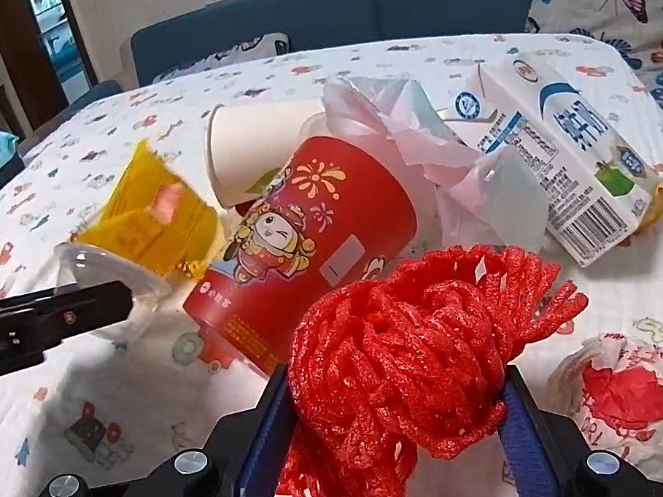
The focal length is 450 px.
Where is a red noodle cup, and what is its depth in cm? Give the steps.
Pixel: (337, 216)
Opposite edges: (234, 347), (378, 162)
Apparent size = sqrt((378 - 234)^2 + (347 - 162)^2) = 234 px
Physical size: about 10.3 cm
Depth = focal length * physical size / apparent size = 450 * 10.3 / 234 = 19.8 cm
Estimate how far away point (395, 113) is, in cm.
21.2
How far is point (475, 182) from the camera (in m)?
0.169
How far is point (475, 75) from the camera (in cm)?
20.3
